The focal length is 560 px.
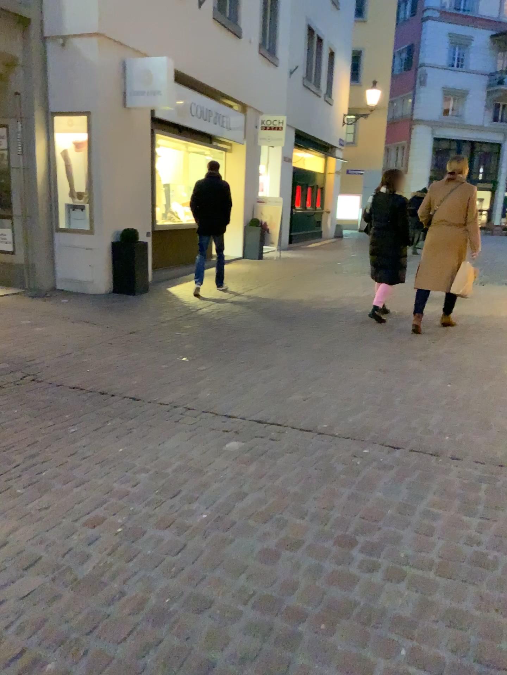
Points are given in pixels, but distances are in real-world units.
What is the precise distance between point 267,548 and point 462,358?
2865mm

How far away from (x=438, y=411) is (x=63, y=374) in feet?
8.93

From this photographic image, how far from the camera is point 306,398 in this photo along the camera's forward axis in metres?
3.66

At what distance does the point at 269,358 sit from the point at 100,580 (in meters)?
2.81

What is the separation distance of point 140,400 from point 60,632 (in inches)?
80.1

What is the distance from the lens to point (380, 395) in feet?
12.0

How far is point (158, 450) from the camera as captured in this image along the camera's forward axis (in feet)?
9.58

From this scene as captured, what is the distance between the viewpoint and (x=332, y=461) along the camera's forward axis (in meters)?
2.76

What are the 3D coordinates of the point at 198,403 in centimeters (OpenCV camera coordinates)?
(-35, 47, 360)

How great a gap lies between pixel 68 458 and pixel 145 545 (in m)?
0.93

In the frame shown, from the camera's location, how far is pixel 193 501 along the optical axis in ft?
7.93

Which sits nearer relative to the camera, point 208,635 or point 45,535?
point 208,635

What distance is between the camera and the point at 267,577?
191cm

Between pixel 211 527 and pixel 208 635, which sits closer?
pixel 208 635

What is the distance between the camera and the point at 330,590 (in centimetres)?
184

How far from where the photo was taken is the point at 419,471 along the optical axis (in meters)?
2.62

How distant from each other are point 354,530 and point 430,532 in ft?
0.95

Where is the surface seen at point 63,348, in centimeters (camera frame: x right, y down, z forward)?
(-169, 16, 498)

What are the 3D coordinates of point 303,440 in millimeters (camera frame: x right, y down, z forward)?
(277, 597, 3016)

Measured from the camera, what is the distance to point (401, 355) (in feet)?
15.0
